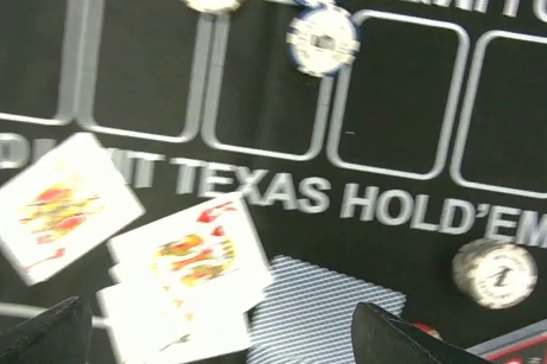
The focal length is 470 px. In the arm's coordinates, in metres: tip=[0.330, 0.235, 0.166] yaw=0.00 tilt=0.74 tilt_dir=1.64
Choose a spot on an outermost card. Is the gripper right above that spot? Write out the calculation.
Outermost card: at (71, 199)
Spot straight below the gripper: (239, 249)
Offset right in the image ≈ -0.108 m
Offset up in the image ≈ 0.031 m
Image right, in the arm's axes = (cos(yaw), sin(yaw)) = (cos(0.00), sin(0.00)) = (1.000, 0.000)
Image up, in the arm's axes = (-sin(yaw), cos(yaw)) = (0.000, 1.000)
Move = offset right × image right + offset up × image up = -0.108 × (1.000, 0.000) + 0.031 × (0.000, 1.000) = (-0.108, 0.031) m
Target = tip + move = (0.330, 0.235) + (-0.108, 0.031) = (0.222, 0.266) m
Length of the move = √((-0.108)² + 0.031²) = 0.112 m
Lined up (within 0.02 m)? 0.112 ≥ 0.02, so no
